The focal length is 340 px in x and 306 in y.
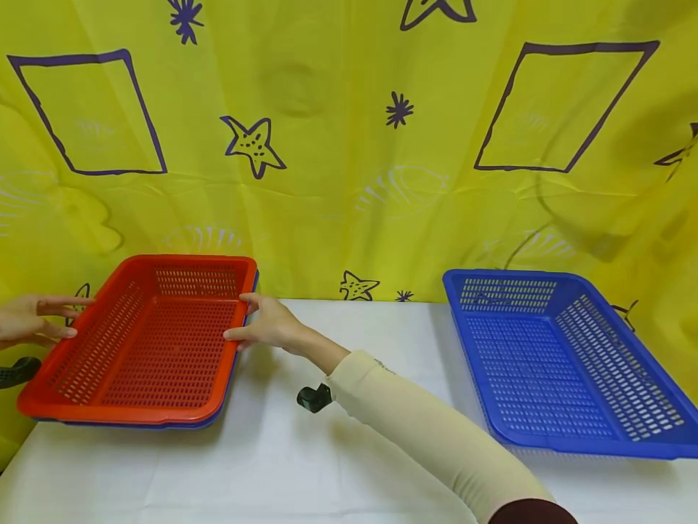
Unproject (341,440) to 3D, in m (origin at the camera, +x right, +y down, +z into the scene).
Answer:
(-0.013, 0.296, 0.514)

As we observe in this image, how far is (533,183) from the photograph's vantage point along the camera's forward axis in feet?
1.846

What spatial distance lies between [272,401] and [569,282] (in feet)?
1.919

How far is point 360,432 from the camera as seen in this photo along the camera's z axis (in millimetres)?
527

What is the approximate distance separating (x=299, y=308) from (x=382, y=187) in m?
0.346

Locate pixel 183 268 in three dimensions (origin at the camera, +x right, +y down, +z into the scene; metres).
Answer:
(-0.329, 0.014, 0.652)

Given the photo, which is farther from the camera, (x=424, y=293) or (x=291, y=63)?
(x=424, y=293)

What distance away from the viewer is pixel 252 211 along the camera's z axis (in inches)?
22.58

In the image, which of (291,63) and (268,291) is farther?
(268,291)

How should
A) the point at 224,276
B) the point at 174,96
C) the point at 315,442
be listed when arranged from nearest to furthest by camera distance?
the point at 174,96 < the point at 315,442 < the point at 224,276

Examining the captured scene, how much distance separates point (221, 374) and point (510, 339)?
52.5cm

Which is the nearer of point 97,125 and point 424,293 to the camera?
point 97,125

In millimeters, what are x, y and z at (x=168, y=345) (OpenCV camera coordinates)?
(-326, 167, 588)

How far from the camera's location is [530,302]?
71.9 cm

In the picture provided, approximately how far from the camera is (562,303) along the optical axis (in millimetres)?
704

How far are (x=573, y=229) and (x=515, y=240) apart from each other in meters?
0.085

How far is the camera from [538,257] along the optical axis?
0.662 meters

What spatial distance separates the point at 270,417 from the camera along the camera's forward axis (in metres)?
0.531

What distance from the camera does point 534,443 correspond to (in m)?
0.440

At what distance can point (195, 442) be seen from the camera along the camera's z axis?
486 millimetres

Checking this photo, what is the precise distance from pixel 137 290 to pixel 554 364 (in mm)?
784

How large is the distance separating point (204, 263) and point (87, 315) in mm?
215

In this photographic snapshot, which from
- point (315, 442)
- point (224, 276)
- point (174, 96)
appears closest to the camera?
point (174, 96)
